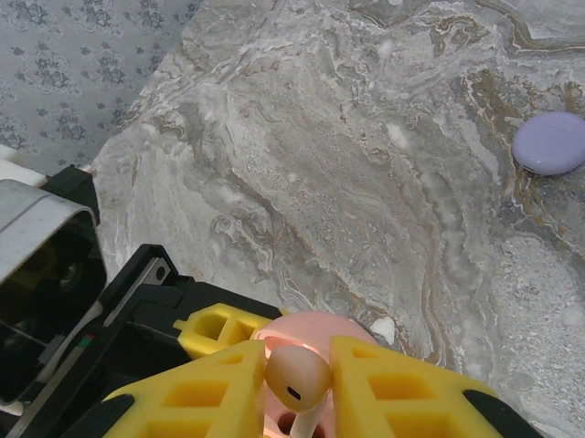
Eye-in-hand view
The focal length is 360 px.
does the point at (303,376) sit closer to the lens than the point at (358,286) does
A. No
B. Yes
B
Depth estimate for the point at (130,338), please.
A. 13 centimeters
B. 6 centimeters
A
How far back from the lens is the point at (566,97)?
A. 166 centimeters
B. 51 centimeters
C. 29 centimeters
D. 92 centimeters
C
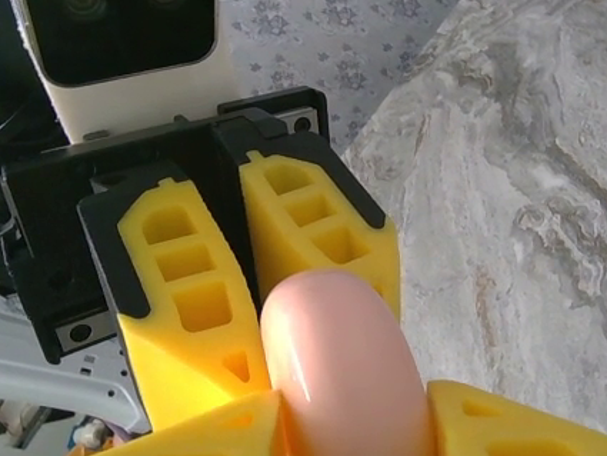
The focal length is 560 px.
does the point at (293,169) sit closer to the lens than the point at (579,302) does
A. Yes
B. No
A
Depth estimate for the point at (144,215), please.
A. 19 centimeters
B. 13 centimeters
B
How far back from the lens is the point at (414,418)?
A. 8 centimeters
B. 17 centimeters
A
